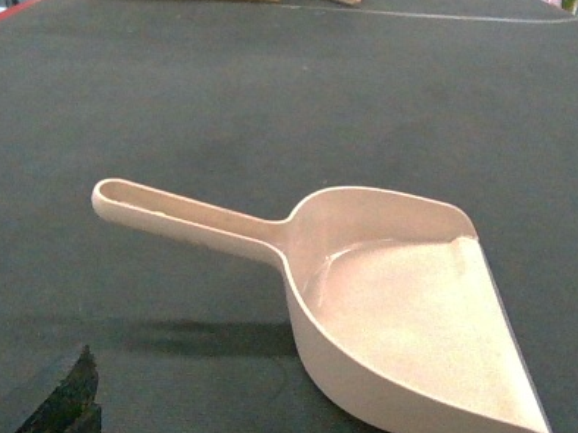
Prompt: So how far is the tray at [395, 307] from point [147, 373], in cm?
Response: 17.8

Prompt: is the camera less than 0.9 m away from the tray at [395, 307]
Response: yes

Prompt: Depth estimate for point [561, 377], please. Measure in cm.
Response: 37.3

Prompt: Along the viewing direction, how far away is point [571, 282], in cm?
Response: 46.6

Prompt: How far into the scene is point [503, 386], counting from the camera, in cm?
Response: 35.6

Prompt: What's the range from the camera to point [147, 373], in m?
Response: 0.370

